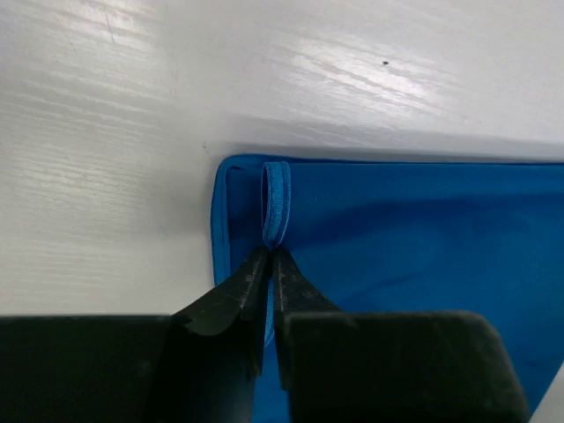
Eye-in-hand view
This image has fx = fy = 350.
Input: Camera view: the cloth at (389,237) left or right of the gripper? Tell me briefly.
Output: Relative to the end effector, the cloth at (389,237) falls on the right.
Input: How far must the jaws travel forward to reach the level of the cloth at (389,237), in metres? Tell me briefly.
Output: The approach-axis offset between the TCP and the cloth at (389,237) is 0.024 metres.
